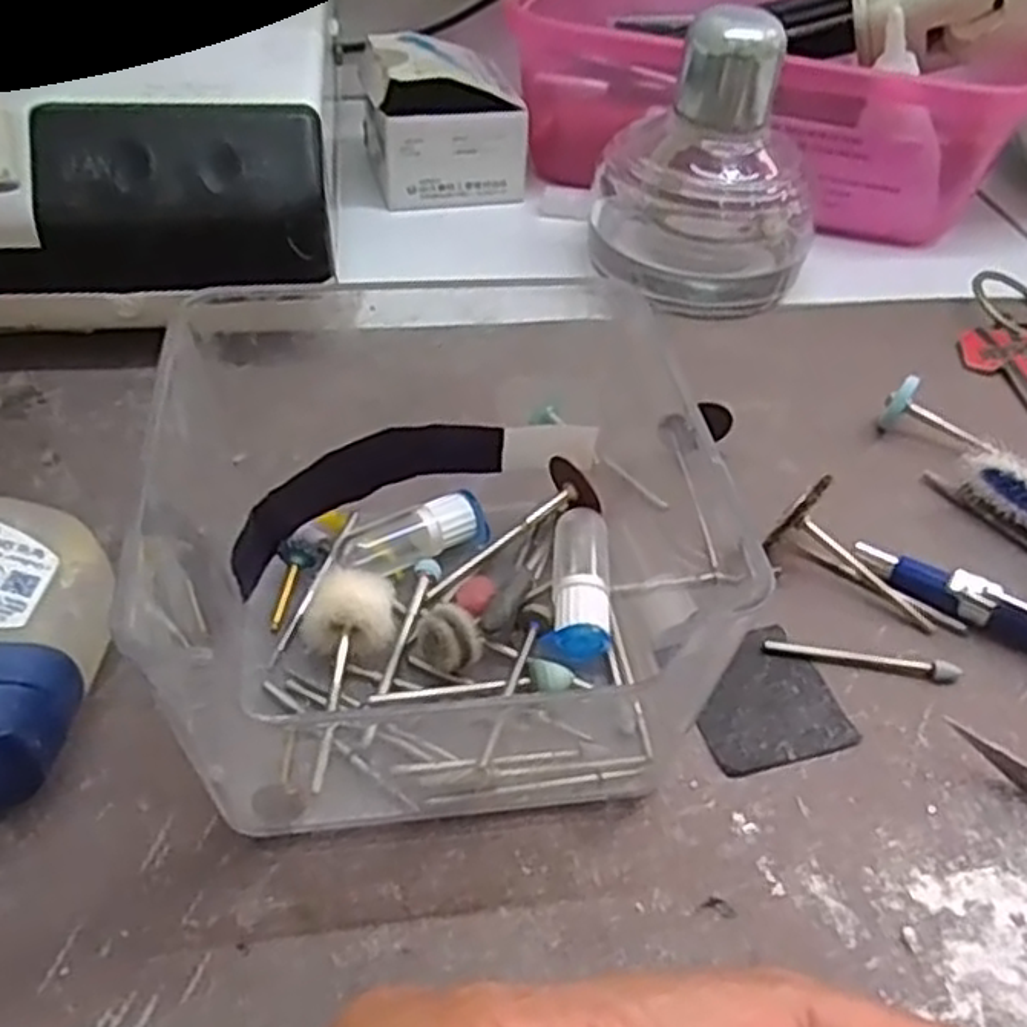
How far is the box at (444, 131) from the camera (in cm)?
36.7
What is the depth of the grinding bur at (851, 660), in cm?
21.1
